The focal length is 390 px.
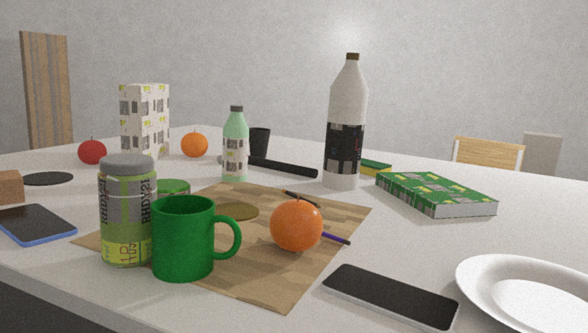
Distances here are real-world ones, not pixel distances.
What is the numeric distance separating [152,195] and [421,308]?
1.176 feet

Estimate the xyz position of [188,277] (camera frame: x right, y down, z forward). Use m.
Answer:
(-0.131, 0.137, 0.487)

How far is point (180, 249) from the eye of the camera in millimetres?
475

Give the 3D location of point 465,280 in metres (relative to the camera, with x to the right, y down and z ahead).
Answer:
(0.224, 0.149, 0.515)

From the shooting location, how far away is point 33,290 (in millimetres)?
485

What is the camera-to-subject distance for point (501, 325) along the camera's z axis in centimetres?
45.2

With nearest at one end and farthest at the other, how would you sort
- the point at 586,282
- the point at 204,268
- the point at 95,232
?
the point at 204,268 < the point at 586,282 < the point at 95,232

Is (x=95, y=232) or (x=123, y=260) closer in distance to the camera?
(x=123, y=260)

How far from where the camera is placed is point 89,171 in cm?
92.8

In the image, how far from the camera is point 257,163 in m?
1.064

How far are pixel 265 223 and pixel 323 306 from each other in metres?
0.253

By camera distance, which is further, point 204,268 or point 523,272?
point 523,272

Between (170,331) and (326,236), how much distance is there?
0.309 m

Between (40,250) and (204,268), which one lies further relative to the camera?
(40,250)

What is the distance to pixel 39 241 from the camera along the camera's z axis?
0.559 meters

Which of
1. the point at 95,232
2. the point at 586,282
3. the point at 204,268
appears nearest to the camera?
the point at 204,268

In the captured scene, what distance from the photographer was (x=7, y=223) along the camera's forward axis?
0.602 m

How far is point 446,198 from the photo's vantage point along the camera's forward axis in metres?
0.805

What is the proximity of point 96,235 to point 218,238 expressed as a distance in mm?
184

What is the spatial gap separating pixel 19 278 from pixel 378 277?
1.501 ft

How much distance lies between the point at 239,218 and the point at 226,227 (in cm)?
3.8

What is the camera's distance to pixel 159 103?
104.6cm

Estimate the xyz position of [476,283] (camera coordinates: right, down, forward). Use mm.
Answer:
(241, 154, 520)
